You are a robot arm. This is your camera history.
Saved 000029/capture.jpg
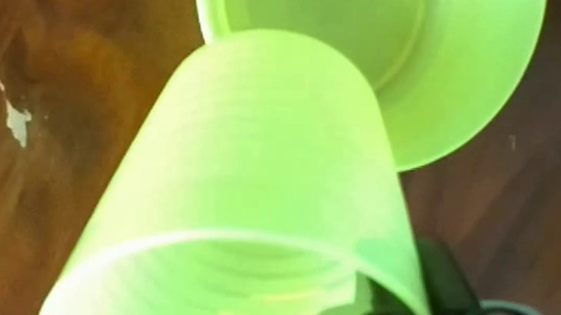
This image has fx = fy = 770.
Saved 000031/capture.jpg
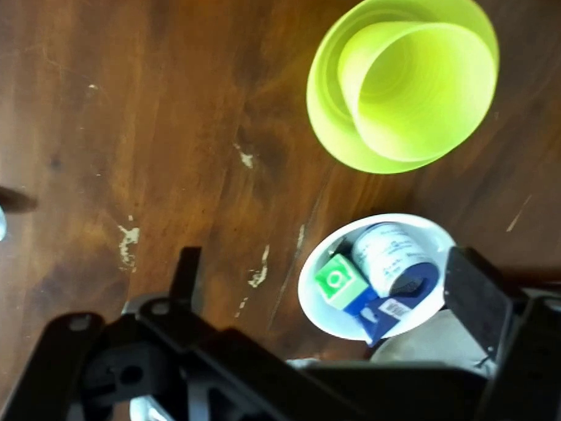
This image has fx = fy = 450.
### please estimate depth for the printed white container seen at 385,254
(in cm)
Close to 36 centimetres.

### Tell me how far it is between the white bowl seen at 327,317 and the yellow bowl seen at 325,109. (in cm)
About 19 centimetres apart.

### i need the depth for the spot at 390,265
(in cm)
The depth is 36 centimetres.

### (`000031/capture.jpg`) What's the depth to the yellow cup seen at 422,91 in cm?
Estimated at 32 centimetres.

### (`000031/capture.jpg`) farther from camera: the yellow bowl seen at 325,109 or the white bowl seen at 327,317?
The white bowl is the farther one.

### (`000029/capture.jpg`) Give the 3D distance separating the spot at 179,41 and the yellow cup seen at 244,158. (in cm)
Roughly 13 centimetres in a straight line.

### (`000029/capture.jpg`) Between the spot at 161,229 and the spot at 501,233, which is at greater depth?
Looks like the spot at 501,233.

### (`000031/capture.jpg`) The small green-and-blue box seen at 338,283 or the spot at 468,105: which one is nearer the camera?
The spot at 468,105 is closer.

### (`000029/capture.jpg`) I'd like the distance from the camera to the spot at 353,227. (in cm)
14 centimetres from the camera.

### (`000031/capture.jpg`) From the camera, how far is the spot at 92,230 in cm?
I'd say 37 centimetres.

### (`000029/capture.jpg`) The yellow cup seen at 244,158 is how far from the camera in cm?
The camera is 15 centimetres from the yellow cup seen at 244,158.

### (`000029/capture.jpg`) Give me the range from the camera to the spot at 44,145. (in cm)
26 centimetres, roughly.

